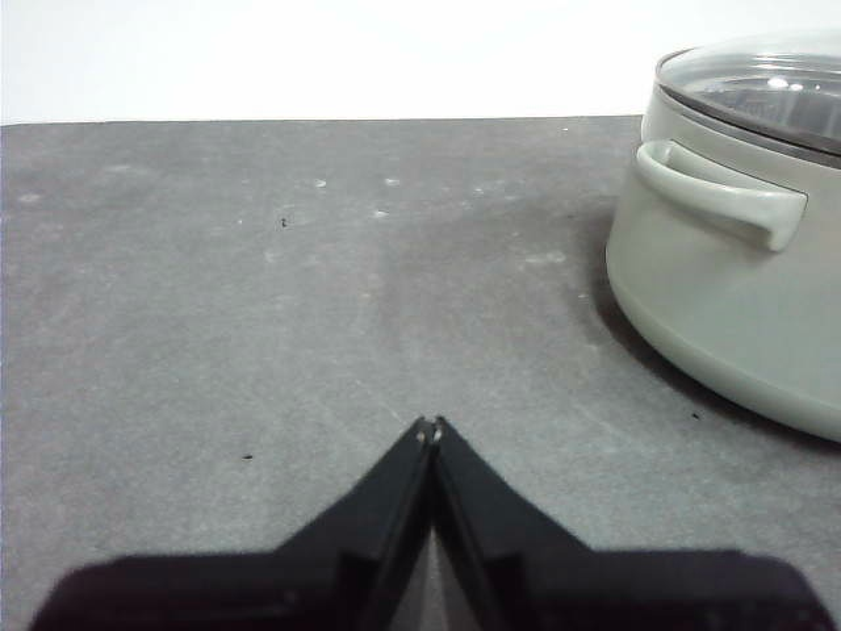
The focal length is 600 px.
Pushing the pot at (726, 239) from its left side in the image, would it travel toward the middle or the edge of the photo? the edge
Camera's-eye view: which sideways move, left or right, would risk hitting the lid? right
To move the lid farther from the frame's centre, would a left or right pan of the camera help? left
